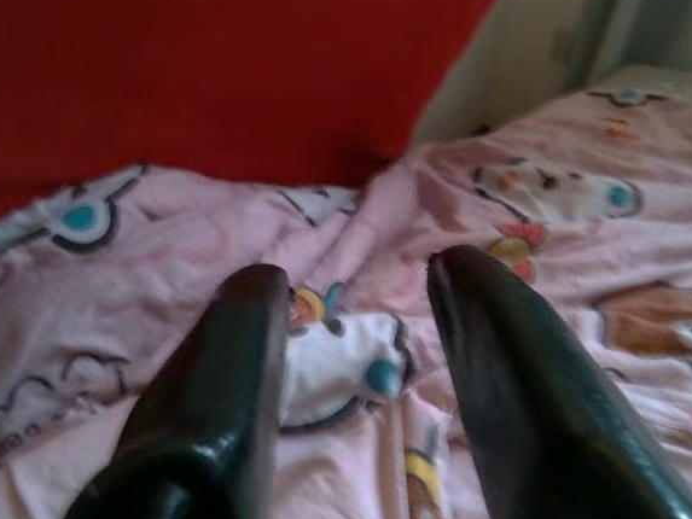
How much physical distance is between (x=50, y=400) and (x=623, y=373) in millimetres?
449

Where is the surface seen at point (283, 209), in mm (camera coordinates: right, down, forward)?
(-67, -53, 506)

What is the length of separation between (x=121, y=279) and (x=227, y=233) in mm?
100

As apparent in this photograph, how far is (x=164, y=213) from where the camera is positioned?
44.8cm

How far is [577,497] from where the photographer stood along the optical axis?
6.3cm

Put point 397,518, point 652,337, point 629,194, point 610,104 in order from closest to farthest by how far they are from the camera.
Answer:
point 397,518 < point 652,337 < point 629,194 < point 610,104

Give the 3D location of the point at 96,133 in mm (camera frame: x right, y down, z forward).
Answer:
(-211, -106, 401)

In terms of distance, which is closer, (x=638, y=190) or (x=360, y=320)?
(x=360, y=320)

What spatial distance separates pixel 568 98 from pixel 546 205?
1.480 ft

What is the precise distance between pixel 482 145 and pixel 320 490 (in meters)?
0.593

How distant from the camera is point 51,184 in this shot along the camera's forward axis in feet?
1.345

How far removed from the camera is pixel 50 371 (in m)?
0.358

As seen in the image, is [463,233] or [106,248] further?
[463,233]

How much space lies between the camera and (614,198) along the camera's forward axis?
618 millimetres

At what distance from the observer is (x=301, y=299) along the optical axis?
0.427 m

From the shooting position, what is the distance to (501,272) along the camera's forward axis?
0.084m

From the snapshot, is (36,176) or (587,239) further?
(587,239)

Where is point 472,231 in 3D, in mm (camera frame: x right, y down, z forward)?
(146, -33, 557)

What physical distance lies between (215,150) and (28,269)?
20.9cm

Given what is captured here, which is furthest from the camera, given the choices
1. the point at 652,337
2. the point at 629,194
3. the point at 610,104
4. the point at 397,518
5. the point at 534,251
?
the point at 610,104

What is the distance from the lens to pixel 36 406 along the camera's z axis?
35.3cm

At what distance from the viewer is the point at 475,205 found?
0.603 meters

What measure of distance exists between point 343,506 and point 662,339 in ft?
1.093
